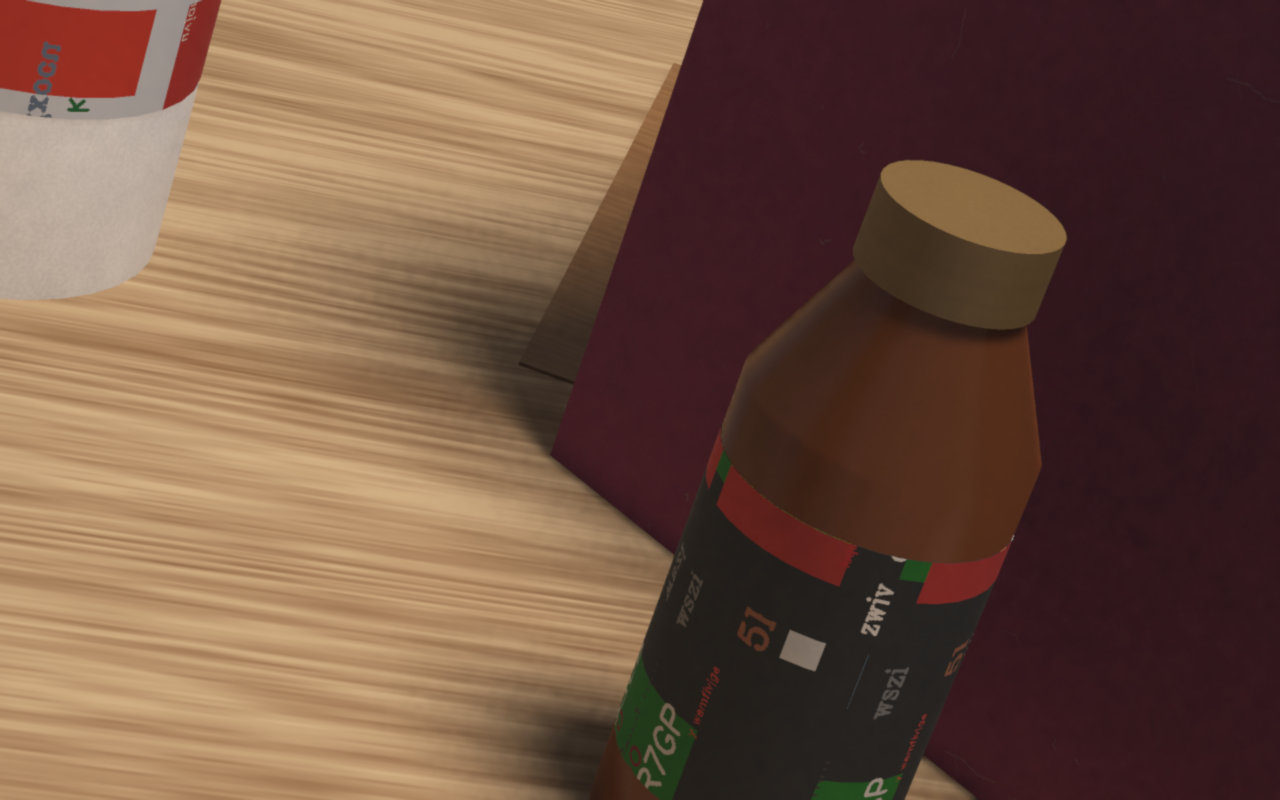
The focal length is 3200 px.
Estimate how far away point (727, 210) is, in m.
0.60
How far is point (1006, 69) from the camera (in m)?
0.55
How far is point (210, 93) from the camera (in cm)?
75.0
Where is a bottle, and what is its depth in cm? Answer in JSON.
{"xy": [850, 513], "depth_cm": 48.4}
